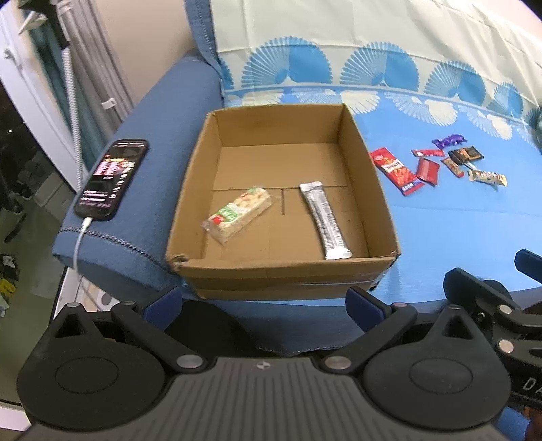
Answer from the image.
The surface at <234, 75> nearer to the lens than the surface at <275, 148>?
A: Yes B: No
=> B: No
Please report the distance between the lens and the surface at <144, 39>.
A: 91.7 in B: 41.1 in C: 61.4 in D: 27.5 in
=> D: 27.5 in
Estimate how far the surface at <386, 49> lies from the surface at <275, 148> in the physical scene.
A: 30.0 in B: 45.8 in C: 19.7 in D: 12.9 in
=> C: 19.7 in
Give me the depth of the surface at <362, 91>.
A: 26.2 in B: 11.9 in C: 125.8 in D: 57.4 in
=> A: 26.2 in
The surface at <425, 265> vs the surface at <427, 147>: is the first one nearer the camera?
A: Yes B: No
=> A: Yes
